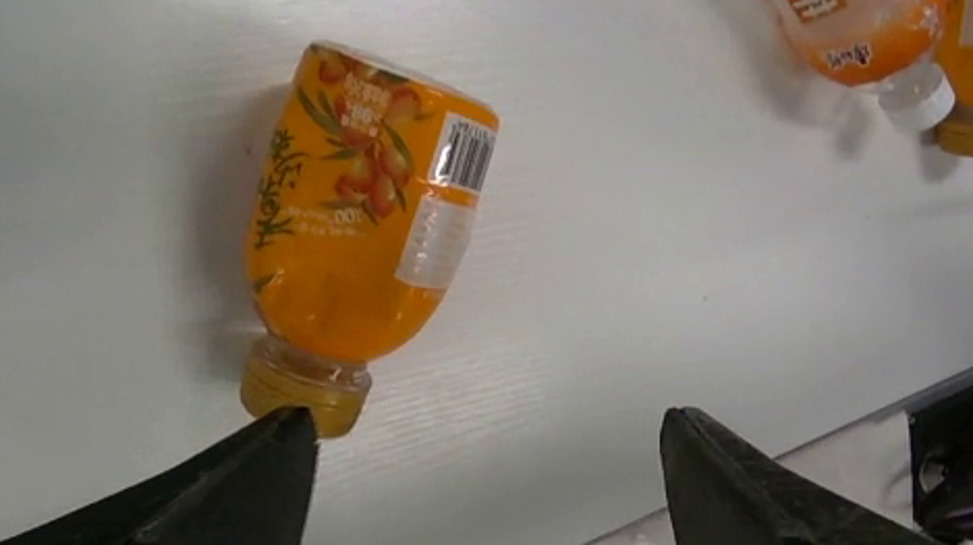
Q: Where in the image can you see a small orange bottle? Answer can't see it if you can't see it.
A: <357, 220>
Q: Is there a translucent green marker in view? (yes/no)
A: no
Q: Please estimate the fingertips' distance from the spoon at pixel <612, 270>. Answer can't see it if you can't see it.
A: can't see it
